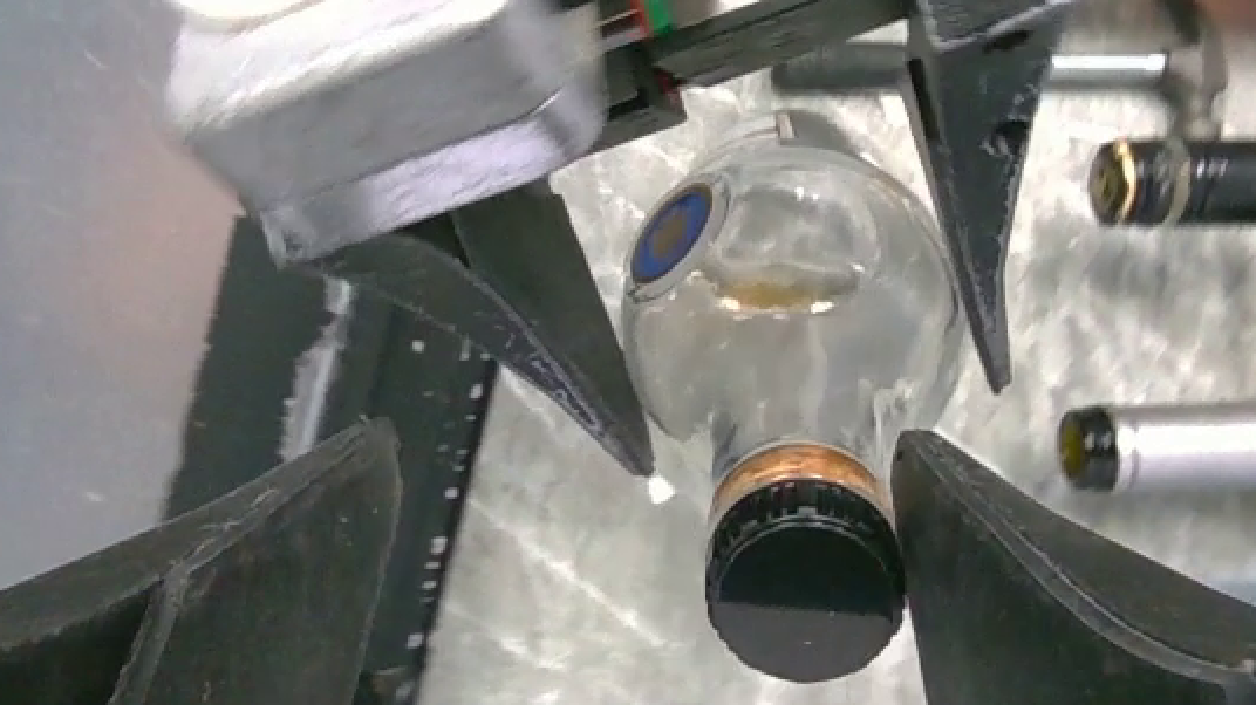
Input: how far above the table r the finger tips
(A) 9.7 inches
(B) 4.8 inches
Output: (A)
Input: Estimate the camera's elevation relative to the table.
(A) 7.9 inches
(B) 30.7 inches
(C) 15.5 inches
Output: (C)
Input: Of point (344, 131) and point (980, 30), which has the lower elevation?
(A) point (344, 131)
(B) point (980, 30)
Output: (B)
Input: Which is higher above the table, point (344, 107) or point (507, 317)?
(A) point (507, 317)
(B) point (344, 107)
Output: (B)
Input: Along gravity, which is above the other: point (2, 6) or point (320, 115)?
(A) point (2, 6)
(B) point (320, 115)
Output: (B)
